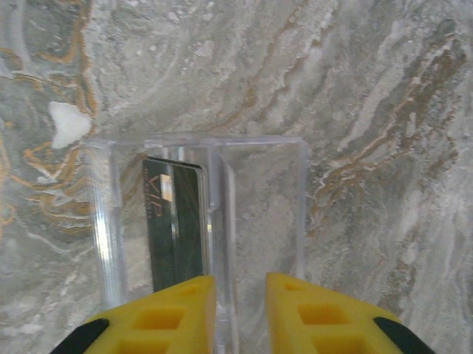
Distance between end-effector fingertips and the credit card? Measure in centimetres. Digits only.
4.7
